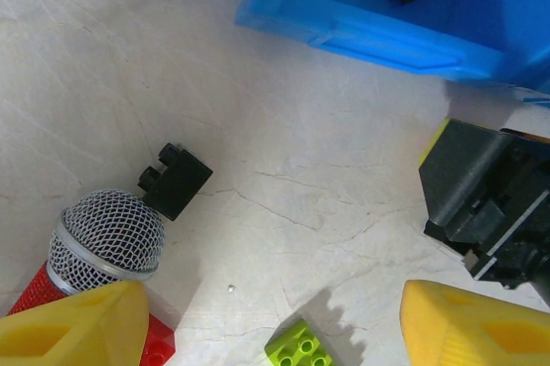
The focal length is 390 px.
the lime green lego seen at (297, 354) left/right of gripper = right
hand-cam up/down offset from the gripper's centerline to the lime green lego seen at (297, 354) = 14.5 cm down
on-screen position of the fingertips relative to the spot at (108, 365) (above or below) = above
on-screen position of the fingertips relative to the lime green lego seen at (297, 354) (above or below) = above
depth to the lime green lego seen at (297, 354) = 24.1 cm
